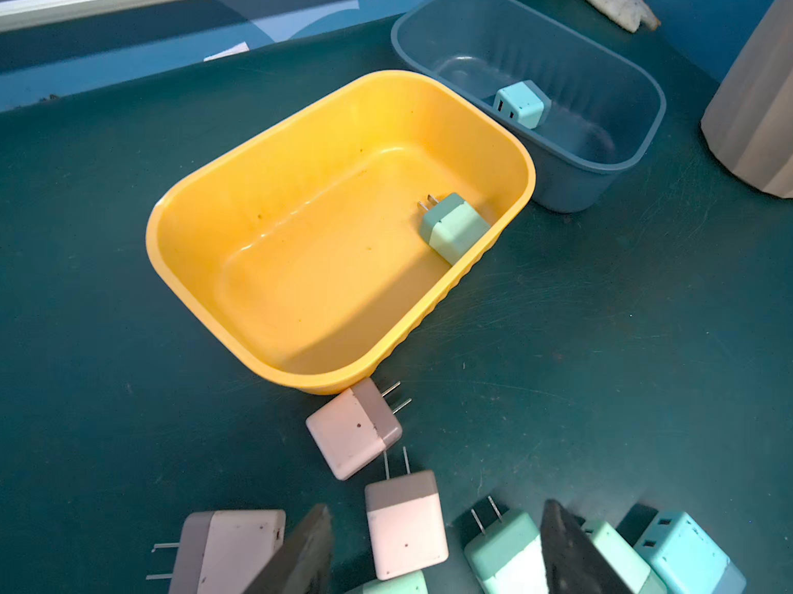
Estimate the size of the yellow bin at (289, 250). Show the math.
True size ~ 23.3 cm
Edge pixels: (216, 337), (452, 91)
Size in pixels = sqrt((452 - 216)**2 + (337 - 91)**2) = 341 px
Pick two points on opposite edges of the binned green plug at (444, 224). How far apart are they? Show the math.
True size ~ 4.3 cm
Edge pixels: (427, 242), (467, 202)
Size in pixels = sqrt((467 - 427)**2 + (242 - 202)**2) = 57 px
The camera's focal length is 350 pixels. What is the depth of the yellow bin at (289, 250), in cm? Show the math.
Depth = focal length * true size / size in pixels = 350 * 23.3 / 341 = 23.9 cm
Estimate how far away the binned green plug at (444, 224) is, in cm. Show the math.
Depth = focal length * true size / size in pixels = 350 * 4.3 / 57 = 26.4 cm
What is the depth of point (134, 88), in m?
0.312
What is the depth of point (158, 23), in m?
0.318
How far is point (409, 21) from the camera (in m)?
0.317
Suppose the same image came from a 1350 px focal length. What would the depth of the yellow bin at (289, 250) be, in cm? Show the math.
Depth = focal length * true size / size in pixels = 1350 * 23.3 / 341 = 92.2 cm
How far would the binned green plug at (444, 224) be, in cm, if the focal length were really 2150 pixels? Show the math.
Depth = focal length * true size / size in pixels = 2150 * 4.3 / 57 = 162.2 cm
